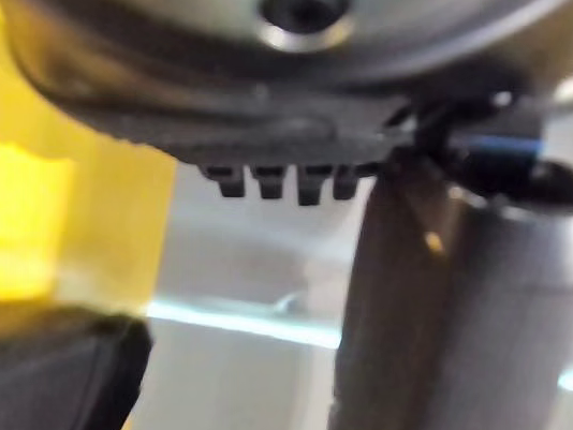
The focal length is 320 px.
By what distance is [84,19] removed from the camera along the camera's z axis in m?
0.04

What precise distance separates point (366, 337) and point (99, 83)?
65 mm

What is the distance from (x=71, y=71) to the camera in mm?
48

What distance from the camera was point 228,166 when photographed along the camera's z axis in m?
0.09

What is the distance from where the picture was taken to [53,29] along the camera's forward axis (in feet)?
0.15

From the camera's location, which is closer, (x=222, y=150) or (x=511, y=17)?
(x=511, y=17)

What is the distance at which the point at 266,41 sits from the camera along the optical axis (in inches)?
1.79

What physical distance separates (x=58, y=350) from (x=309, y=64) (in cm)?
21.0

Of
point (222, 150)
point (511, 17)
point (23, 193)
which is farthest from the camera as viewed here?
point (23, 193)

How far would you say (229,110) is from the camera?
0.05 metres

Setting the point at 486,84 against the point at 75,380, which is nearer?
the point at 486,84

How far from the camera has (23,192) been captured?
0.600ft

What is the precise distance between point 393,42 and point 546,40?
1.9 cm

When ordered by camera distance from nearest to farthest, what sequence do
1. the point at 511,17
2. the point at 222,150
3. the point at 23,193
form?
the point at 511,17 < the point at 222,150 < the point at 23,193

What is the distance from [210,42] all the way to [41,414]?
22.0 cm

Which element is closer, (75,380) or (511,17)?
(511,17)

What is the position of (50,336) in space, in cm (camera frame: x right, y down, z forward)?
(-13.1, 6.7, 17.5)

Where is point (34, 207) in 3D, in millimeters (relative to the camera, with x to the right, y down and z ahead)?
(-151, -4, 193)

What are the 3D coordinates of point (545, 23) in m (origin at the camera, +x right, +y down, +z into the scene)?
(0.032, -0.024, 0.041)

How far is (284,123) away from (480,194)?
31mm

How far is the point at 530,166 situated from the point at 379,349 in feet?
0.13

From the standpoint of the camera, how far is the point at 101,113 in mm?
53

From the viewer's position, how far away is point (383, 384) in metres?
0.06
